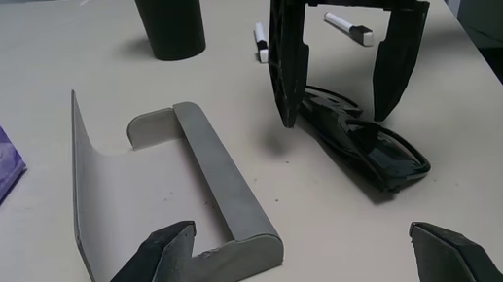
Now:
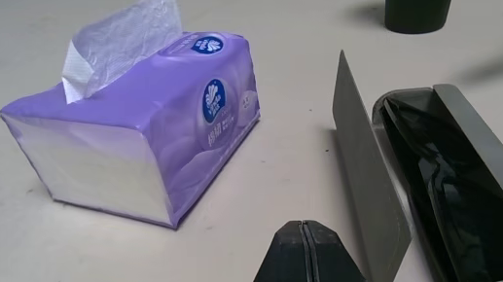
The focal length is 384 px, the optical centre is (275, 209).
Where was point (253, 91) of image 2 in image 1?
[5, 143]
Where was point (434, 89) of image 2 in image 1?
[173, 109]
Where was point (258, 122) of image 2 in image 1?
[25, 171]
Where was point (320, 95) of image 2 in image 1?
[89, 132]
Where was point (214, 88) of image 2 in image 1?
out of view
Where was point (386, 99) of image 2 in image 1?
[135, 124]
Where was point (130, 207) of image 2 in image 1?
out of view
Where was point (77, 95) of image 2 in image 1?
out of view
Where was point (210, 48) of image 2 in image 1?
out of view
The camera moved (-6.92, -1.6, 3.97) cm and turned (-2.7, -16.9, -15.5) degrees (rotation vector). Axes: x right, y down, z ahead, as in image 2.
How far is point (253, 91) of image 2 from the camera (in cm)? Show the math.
Same point in image 1: (5, 143)
Lens distortion: small
Corrected for the turn = (5, 143) rotated by (2.7, 16.9, 15.5) degrees = (170, 87)
Shift in x = 170 - 253 = -83 px
Pixels from centre = 170 - 275 = -105 px
Depth = (focal length × move right - pixels from centre × move ahead) / shift = (384 × (-6.92) - (-105) × 3.97) / (-83) = (-2657.28 - (-416.85)) / (-83) = -2240.43 / (-83) = 27.0 cm
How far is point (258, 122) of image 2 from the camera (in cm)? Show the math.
Same point in image 1: (25, 171)
Lens distortion: small
Corrected for the turn = (25, 171) rotated by (2.7, 16.9, 15.5) degrees = (180, 115)
Shift in x = 180 - 258 = -78 px
Pixels from centre = 180 - 275 = -95 px
Depth = (focal length × move right - pixels from centre × move ahead) / shift = (384 × (-6.92) - (-95) × 3.97) / (-78) = (-2657.28 - (-377.15)) / (-78) = -2280.13 / (-78) = 29.2 cm
